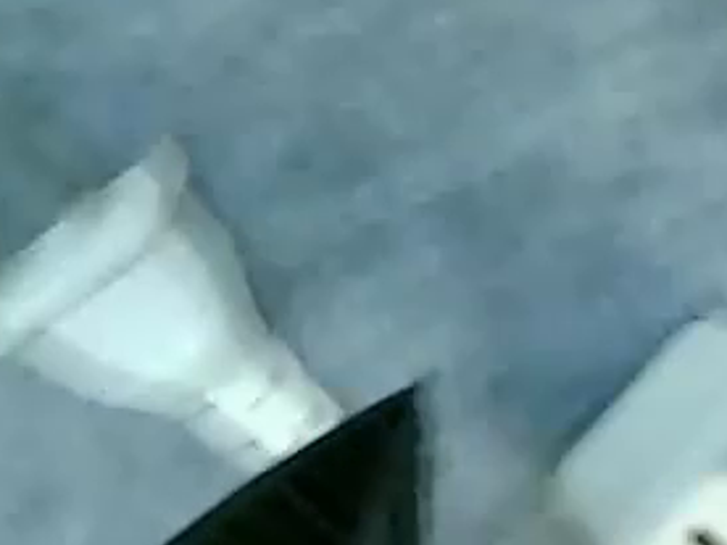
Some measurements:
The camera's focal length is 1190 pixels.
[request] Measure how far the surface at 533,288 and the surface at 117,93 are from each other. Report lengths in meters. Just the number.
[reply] 0.05
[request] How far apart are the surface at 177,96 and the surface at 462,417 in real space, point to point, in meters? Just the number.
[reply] 0.05
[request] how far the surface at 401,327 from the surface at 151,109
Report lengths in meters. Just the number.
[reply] 0.04
